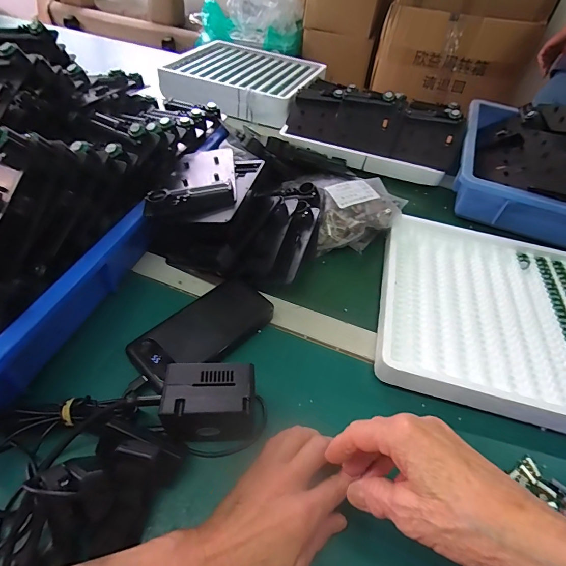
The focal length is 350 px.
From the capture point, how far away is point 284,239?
45.3 cm

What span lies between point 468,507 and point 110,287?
0.40 meters

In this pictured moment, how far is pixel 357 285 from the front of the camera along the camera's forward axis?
49.2cm

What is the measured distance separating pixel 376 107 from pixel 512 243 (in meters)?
0.36

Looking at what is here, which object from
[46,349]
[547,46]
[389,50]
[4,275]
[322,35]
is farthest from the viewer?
[322,35]

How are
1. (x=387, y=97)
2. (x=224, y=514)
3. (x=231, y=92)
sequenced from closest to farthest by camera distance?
(x=224, y=514)
(x=387, y=97)
(x=231, y=92)

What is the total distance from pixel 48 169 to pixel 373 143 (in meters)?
0.56

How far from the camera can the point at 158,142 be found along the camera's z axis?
1.490 ft

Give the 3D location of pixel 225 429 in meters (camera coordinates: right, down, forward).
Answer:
(-0.055, 0.140, 0.337)

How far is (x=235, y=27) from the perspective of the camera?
6.712 feet

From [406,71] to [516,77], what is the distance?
47.8 cm

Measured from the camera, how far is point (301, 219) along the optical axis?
0.48m

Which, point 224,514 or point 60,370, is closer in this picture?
point 224,514

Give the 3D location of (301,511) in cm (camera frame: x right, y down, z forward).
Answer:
(1.3, 16.5, 25.5)

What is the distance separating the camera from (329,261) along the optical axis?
1.697ft

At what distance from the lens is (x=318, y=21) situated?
186.3 centimetres

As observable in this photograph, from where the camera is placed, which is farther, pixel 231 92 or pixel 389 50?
pixel 389 50

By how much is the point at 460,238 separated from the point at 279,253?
0.30m

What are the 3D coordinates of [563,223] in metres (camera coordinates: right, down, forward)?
(0.439, -0.093, 0.554)

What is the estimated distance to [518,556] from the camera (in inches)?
6.04

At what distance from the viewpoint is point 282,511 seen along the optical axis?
255mm

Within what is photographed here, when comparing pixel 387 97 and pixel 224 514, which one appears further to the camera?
pixel 387 97

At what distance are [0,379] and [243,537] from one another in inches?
9.00
